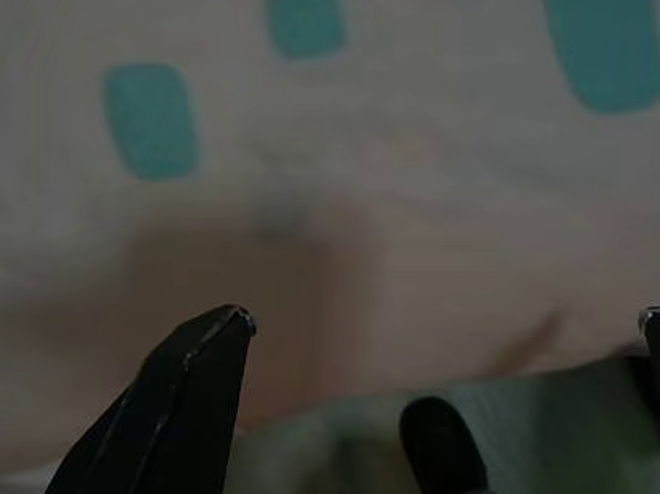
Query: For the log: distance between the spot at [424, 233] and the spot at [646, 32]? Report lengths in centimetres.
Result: 6.5
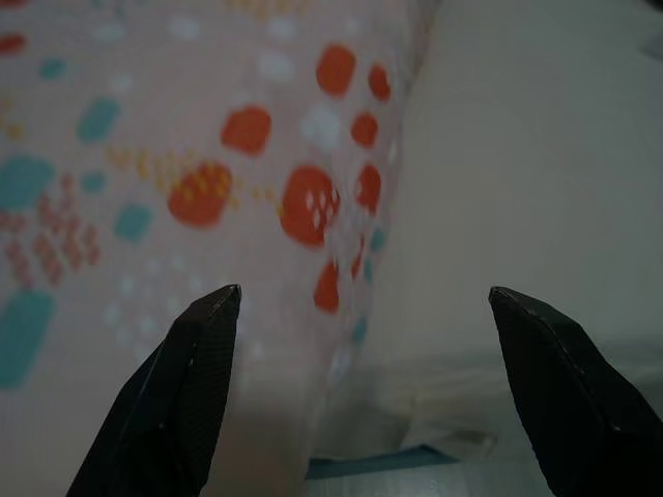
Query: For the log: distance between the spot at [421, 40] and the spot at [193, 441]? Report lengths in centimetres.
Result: 38.1
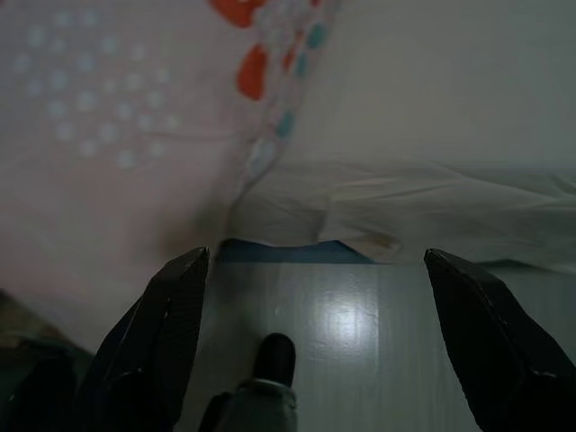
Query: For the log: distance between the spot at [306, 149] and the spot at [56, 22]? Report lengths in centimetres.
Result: 17.4
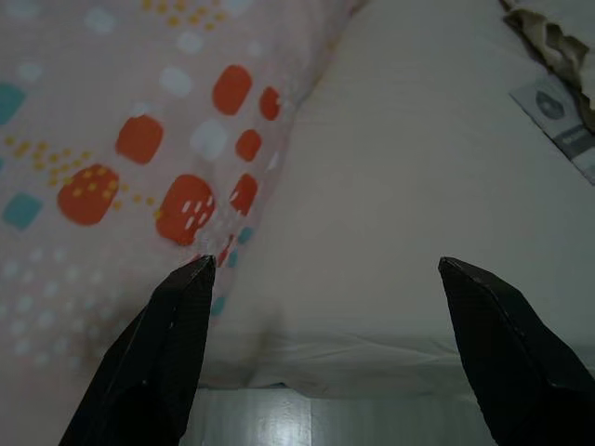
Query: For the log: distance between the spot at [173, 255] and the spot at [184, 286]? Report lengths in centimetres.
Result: 16.9
